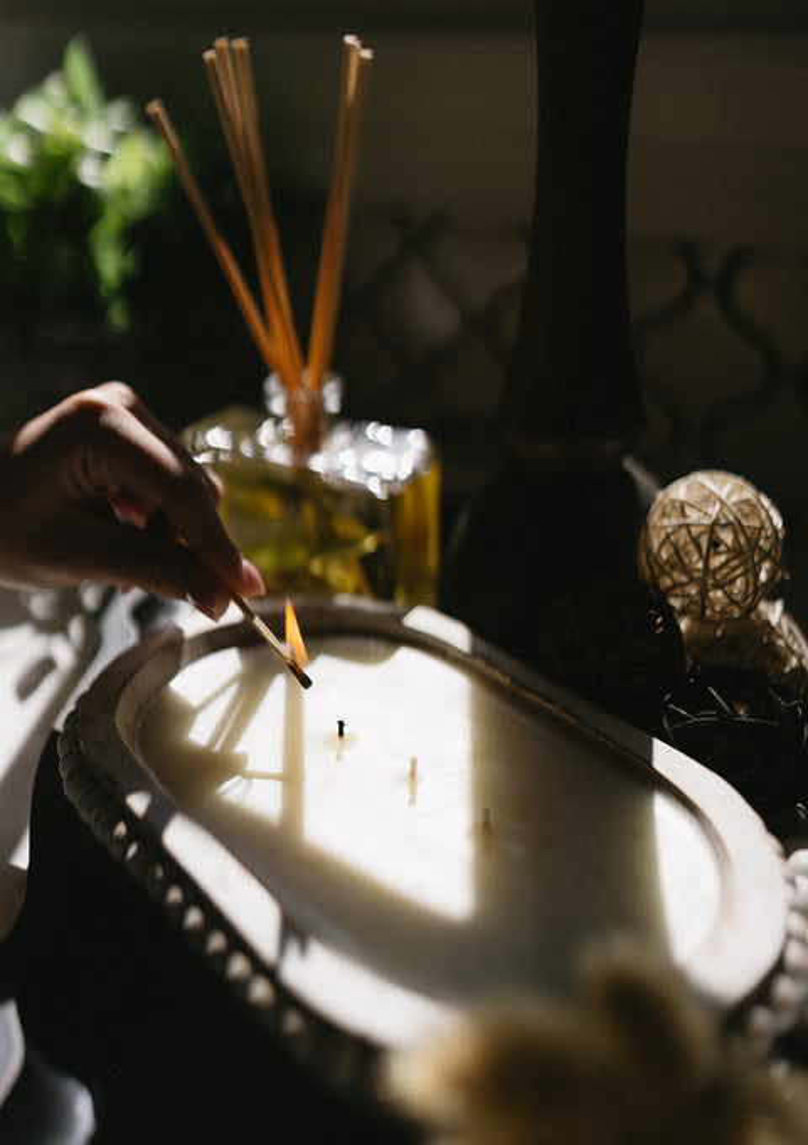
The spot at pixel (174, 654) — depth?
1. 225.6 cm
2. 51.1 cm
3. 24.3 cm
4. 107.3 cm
2
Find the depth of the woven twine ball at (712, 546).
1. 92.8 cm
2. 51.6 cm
2
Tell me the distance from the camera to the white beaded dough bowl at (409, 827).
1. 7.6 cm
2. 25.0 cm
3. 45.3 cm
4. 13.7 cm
3
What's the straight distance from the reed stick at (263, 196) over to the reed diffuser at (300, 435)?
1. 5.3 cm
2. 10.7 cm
2
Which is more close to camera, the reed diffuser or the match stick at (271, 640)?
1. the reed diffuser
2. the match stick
2
